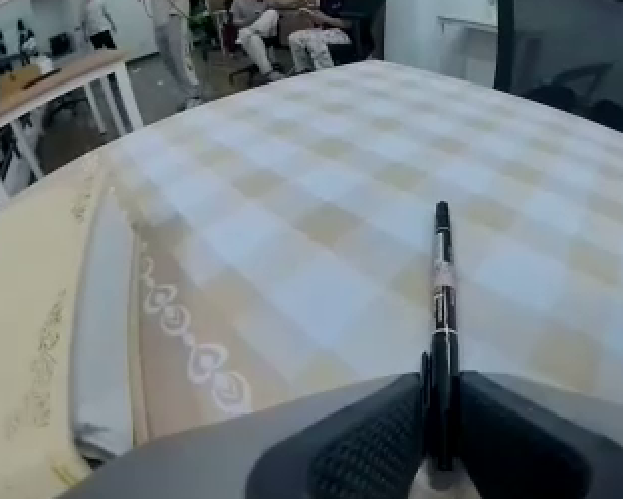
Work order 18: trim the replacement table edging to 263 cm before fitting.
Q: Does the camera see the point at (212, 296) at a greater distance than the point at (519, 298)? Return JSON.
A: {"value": true}
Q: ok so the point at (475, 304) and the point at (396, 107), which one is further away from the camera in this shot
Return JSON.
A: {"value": "point at (396, 107)"}
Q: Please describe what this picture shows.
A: A gripper with dark fingers holds a black marker or pen over a table with a checked cloth, with a pale yellow box-like object on the left and people in the room behind.
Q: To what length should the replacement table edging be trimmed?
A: It should be trimmed to 263 cm.
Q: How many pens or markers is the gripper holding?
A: The gripper is holding one.
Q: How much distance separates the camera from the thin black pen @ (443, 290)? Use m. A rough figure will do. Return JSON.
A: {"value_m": 0.14}
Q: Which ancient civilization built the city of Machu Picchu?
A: The Inca
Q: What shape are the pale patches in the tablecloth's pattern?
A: Roughly square
